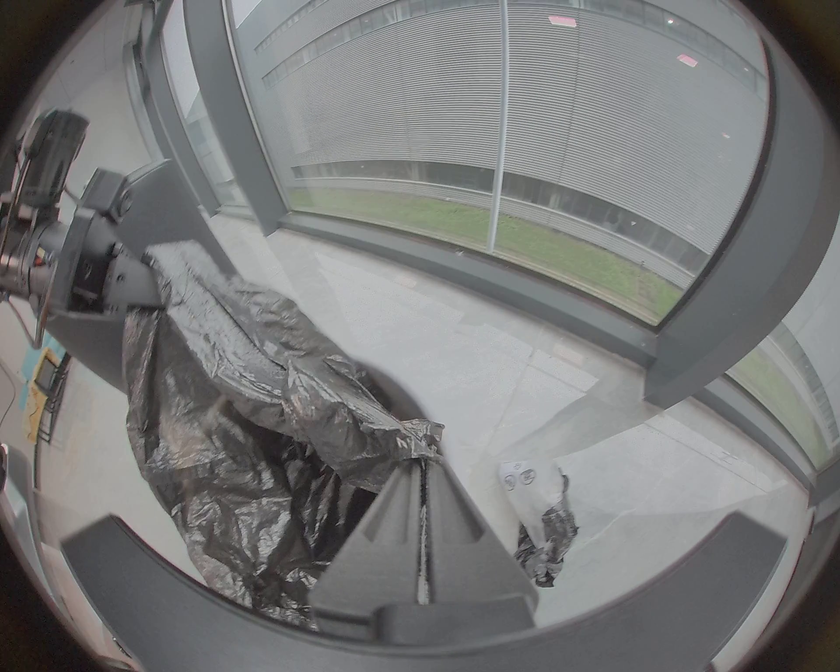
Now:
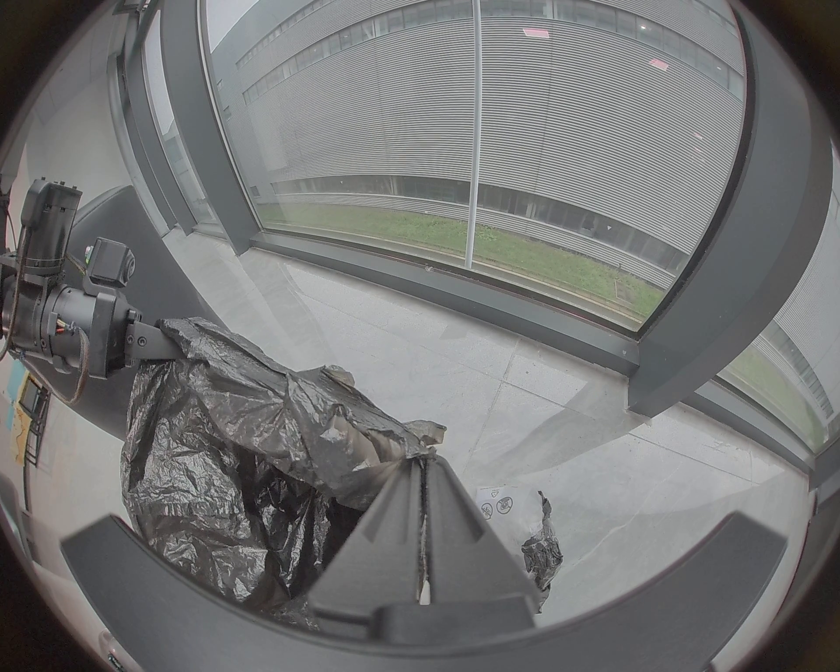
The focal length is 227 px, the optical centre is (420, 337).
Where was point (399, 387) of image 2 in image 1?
[428, 364]
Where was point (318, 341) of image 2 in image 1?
[348, 320]
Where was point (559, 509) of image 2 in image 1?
[575, 487]
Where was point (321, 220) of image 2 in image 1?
[350, 203]
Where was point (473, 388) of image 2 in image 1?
[498, 369]
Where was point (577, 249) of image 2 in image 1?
[603, 241]
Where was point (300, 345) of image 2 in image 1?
[331, 323]
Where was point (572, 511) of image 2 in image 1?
[587, 491]
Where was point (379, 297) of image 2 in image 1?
[408, 279]
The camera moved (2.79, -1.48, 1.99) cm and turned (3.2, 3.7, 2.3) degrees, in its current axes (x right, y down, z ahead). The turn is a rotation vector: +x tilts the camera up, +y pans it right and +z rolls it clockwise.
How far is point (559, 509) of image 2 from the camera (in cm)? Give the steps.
Match in image 1: (575, 487)
Lens distortion: too large to triangulate
Estimated depth: about 26.0 cm
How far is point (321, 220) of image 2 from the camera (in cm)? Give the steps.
Match in image 1: (350, 203)
Lens distortion: too large to triangulate
Estimated depth: about 65.2 cm
